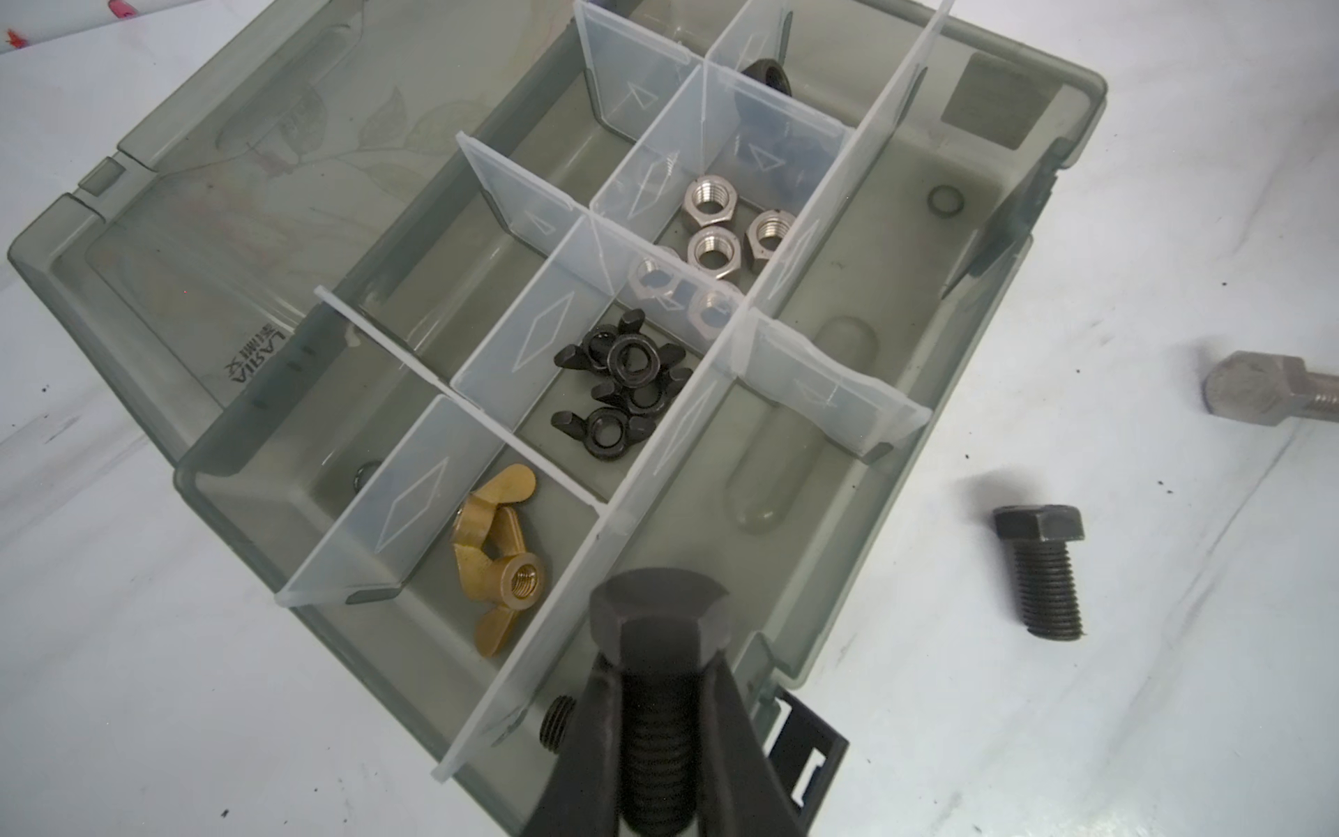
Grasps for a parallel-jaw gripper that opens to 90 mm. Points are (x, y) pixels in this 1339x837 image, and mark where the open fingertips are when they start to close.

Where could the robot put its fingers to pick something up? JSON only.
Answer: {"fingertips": [[965, 573], [1084, 566]]}

